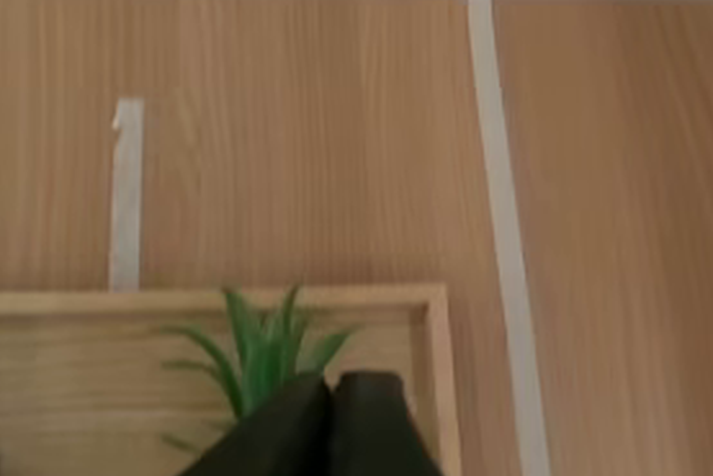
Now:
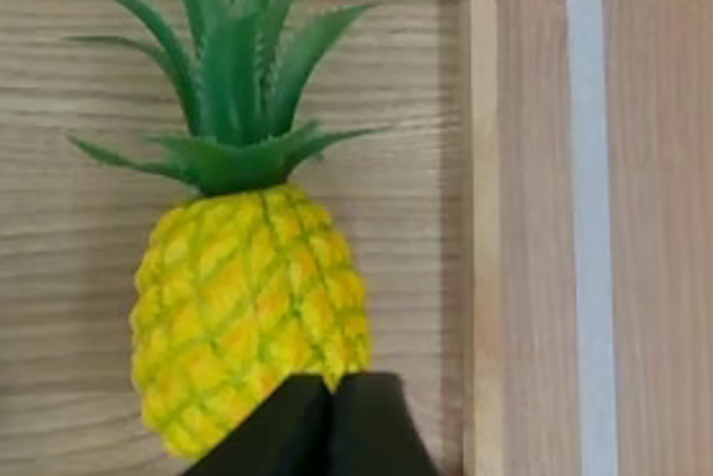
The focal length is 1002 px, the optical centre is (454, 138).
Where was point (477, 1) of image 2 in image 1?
[435, 320]
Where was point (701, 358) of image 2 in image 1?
out of view
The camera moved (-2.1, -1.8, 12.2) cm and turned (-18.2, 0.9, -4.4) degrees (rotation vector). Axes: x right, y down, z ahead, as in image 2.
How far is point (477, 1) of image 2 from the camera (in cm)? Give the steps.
Same point in image 1: (435, 320)
Lens distortion: small
Without the rotation = (435, 320) rotated by (18.2, -0.9, 4.4) degrees = (418, -3)
Shift in x = 418 - 477 = -59 px
Pixels from centre = 418 - 454 = -36 px
Depth = (focal length · move right - pixels from centre · move ahead) / shift = (1002 · (-2.1) - (-36) · 12.2) / (-59) = (-2104.2 - (-439.2)) / (-59) = -1665 / (-59) = 28.2 cm
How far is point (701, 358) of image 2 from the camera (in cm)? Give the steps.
Same point in image 1: out of view, so can't triangulate
Depth by eye ≈ 31.7 cm
